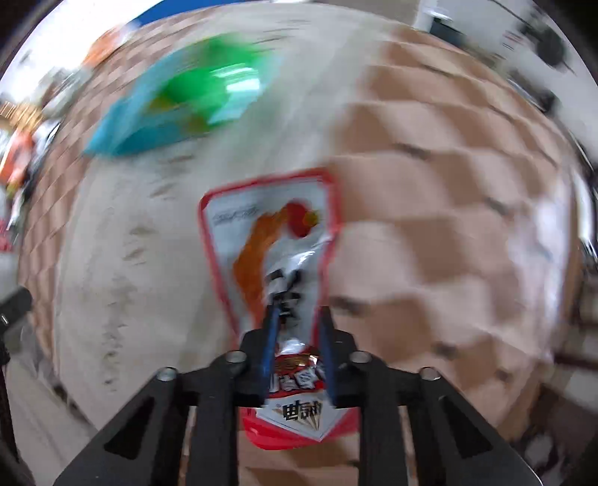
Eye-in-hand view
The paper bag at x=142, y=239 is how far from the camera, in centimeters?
14.0 cm
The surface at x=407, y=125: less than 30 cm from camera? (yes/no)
yes
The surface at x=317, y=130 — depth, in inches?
5.3 in
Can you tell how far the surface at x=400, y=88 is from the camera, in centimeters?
13.2 cm
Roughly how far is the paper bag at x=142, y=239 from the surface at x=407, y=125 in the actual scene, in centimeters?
20.6 cm
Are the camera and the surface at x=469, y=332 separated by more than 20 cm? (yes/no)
no
